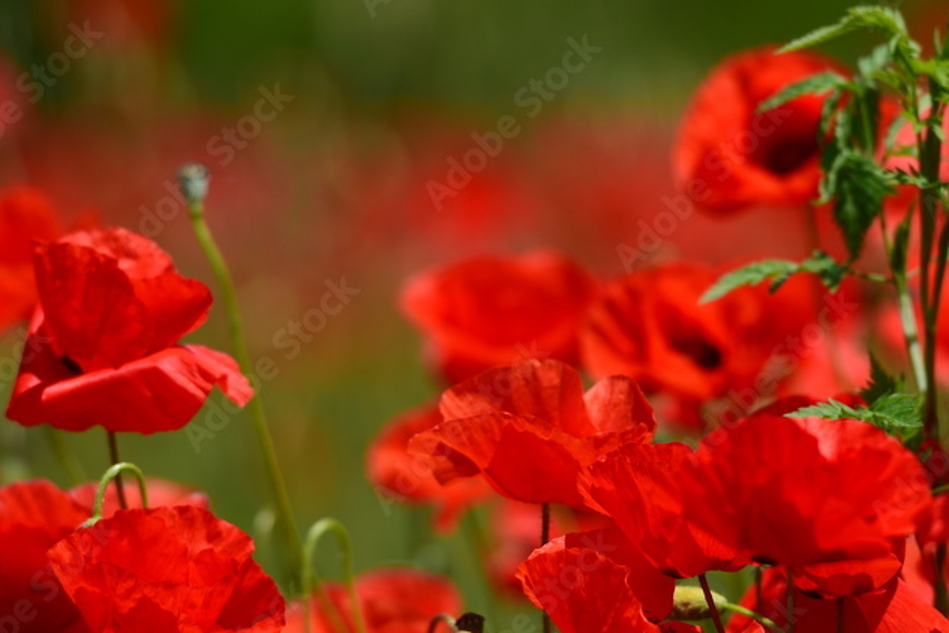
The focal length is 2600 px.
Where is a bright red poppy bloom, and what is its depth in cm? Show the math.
Location: (769, 501)
Opposite edges: (586, 495), (928, 501)
Apparent size = √((928 − 586)² + (501 − 495)²) = 342 px
Physical size ≈ 6.6 cm
Depth = focal length × physical size / apparent size = 2600 × 6.6 / 342 = 50.2 cm
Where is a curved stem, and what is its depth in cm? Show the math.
Location: (255, 401)
Opposite edges: (198, 197), (300, 587)
Apparent size = √((300 − 198)² + (587 − 197)²) = 403 px
Physical size ≈ 9.9 cm
Depth = focal length × physical size / apparent size = 2600 × 9.9 / 403 = 63.9 cm
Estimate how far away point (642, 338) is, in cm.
66.8
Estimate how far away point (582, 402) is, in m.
0.553
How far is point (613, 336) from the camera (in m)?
0.669
